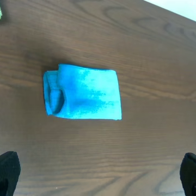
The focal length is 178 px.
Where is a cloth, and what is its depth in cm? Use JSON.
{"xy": [83, 92], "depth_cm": 34.6}
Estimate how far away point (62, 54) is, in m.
0.389
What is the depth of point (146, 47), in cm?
53.1
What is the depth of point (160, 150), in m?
0.445
